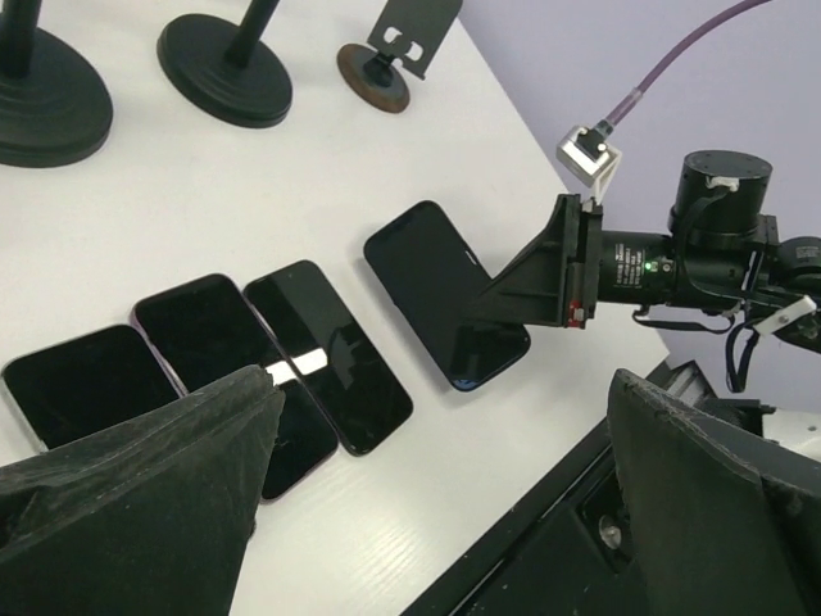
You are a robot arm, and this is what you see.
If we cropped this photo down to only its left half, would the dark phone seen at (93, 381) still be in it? yes
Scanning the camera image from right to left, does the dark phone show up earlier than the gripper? no
